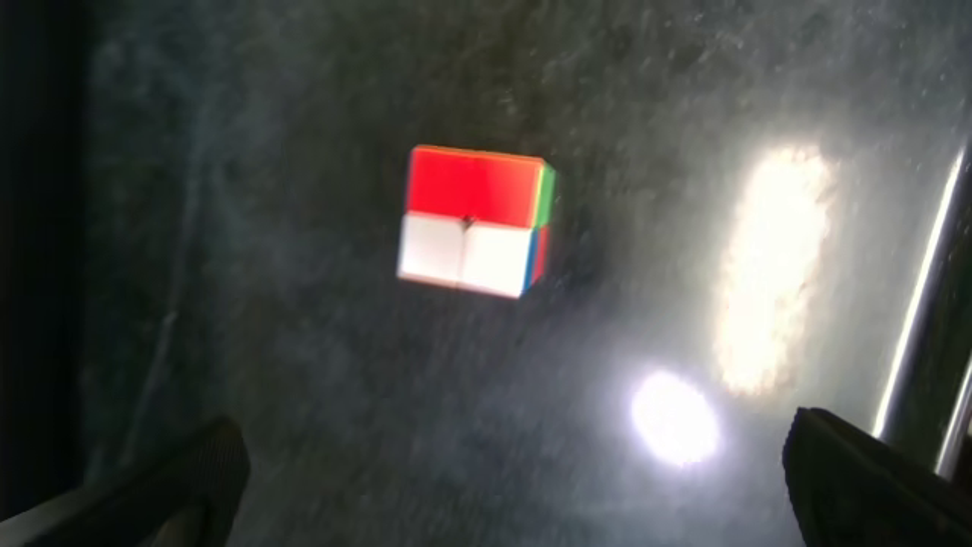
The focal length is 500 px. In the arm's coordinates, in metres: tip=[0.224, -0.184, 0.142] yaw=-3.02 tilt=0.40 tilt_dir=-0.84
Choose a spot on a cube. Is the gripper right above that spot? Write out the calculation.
Cube: at (474, 221)
Spot straight below the gripper: (558, 296)
Gap right in the image: about -0.029 m
Gap up in the image: about 0.036 m
Image right, in the arm's axes = (cos(yaw), sin(yaw)) = (cos(-3.02), sin(-3.02)) = (-0.993, -0.121)
Image up, in the arm's axes = (-sin(yaw), cos(yaw)) = (0.121, -0.993)
Move = gap right * image right + gap up * image up = -0.029 * (-0.993, -0.121) + 0.036 * (0.121, -0.993) = (0.033, -0.032) m
Target = tip + move = (0.224, -0.184) + (0.033, -0.032) = (0.257, -0.216) m
Distance to move = sqrt(0.033^2 + (-0.032)^2) = 0.046 m
Lined up (within 0.02 m)? 0.046 >= 0.02, so no
